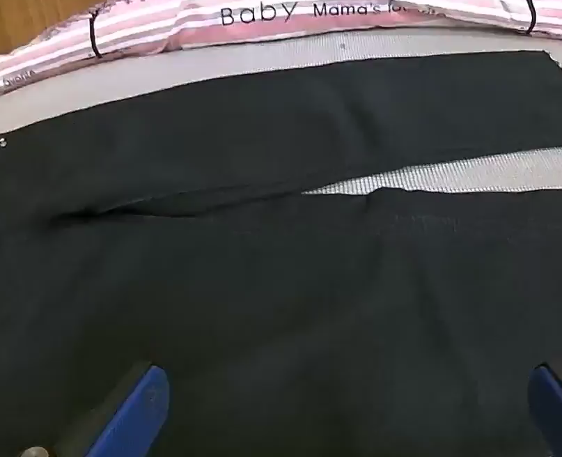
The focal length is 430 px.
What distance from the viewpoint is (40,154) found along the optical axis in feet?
1.332

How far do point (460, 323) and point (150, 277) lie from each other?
0.640ft

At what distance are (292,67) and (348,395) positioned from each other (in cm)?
36.5

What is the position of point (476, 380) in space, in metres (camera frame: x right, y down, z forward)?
(0.098, 0.078, 0.194)

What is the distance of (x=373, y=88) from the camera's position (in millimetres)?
397

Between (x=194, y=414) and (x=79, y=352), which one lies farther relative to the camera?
(x=79, y=352)

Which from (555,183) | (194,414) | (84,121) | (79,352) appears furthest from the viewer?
(84,121)

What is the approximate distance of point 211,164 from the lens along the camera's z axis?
1.121 ft

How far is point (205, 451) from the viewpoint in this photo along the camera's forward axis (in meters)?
0.193

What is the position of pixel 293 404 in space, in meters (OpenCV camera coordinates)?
(0.004, 0.088, 0.204)

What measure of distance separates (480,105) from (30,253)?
414 mm

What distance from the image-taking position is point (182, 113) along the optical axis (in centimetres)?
41.0

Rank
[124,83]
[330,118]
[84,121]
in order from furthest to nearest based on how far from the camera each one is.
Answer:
[124,83] → [84,121] → [330,118]

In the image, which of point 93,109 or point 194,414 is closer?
point 194,414

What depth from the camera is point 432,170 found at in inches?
12.30

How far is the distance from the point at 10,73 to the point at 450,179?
651mm

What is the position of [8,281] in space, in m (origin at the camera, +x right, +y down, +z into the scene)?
(-0.219, 0.039, 0.290)

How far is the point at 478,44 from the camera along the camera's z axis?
45.5 centimetres

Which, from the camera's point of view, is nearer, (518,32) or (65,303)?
(65,303)

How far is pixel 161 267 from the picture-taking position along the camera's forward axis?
0.916 feet

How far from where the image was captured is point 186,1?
47.8 centimetres

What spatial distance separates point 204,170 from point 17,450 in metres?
0.246

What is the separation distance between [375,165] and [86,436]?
28.3cm
